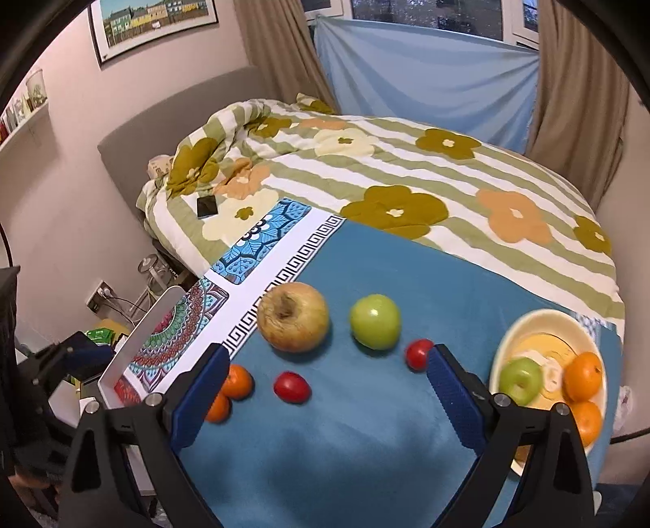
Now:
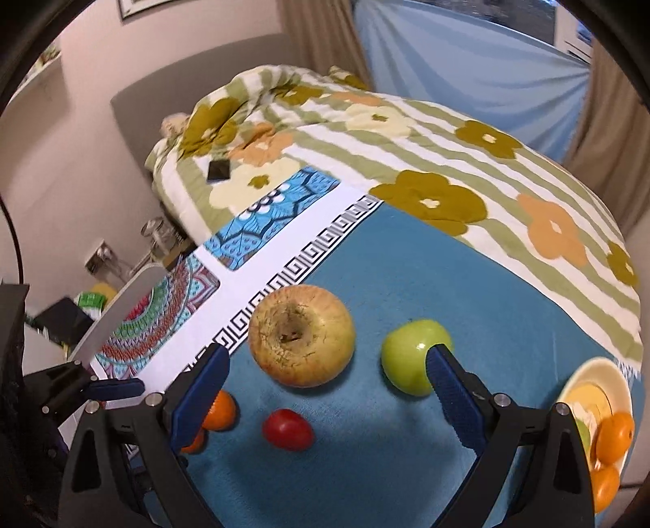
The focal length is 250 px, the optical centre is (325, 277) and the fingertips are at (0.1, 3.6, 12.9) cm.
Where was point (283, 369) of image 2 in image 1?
[283, 336]
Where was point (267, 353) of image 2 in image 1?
[271, 326]
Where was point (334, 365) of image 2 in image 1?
[316, 329]
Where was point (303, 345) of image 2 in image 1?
[293, 319]
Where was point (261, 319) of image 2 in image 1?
[265, 306]
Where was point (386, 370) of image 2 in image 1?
[355, 334]
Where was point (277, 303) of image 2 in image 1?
[274, 294]
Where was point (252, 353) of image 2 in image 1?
[261, 332]
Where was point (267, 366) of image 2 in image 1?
[271, 336]
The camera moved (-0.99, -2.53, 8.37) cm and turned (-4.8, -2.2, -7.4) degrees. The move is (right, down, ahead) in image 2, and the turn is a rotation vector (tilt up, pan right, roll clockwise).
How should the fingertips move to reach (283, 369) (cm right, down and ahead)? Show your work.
Same point in image 1: (283, 336)
Lens distortion: small
Corrected for the turn = (283, 336) rotated by (4.8, 2.2, 7.4) degrees = (288, 309)
Disparity in y = 309 - 369 = -60 px
Pixels from centre = 309 - 277 = 32 px
Depth = (focal length * move down - pixels from centre * move ahead) / disparity = (250 * (-2.53) - 32 * 8.37) / (-60) = (-632.5 - 267.84) / (-60) = -900.34 / (-60) = 15.0 cm
Right of the camera: about -2.6 cm
Down from the camera: about 5.8 cm
From the fingertips = (right, down, depth) - fingertips = (-2.6, 5.8, 15.0) - (0.1, 3.6, 12.9) = (-2.7, 2.2, 2.1) cm
Between the fingers? no
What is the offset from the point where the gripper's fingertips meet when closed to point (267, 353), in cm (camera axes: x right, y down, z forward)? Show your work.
Same point in image 1: (271, 326)
Lens distortion: small
Corrected for the turn = (271, 326) rotated by (4.8, 2.2, 7.4) degrees = (277, 298)
Disparity in y = 298 - 353 = -55 px
Pixels from centre = 298 - 277 = 21 px
Depth = (focal length * move down - pixels from centre * move ahead) / disparity = (250 * (-2.53) - 21 * 8.37) / (-55) = (-632.5 - 175.77) / (-55) = -808.27 / (-55) = 14.7 cm
Right of the camera: about -3.6 cm
Down from the camera: about 4.7 cm
From the fingertips = (right, down, depth) - fingertips = (-3.6, 4.7, 14.7) - (0.1, 3.6, 12.9) = (-3.7, 1.1, 1.8) cm
Between the fingers? maybe
